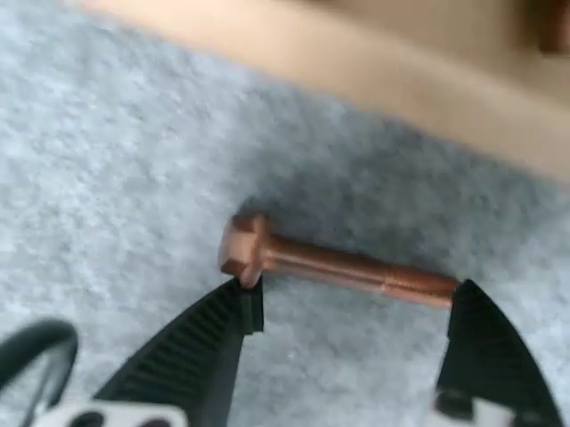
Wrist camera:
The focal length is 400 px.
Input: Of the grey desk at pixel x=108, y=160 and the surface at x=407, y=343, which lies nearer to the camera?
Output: The grey desk at pixel x=108, y=160 is closest.
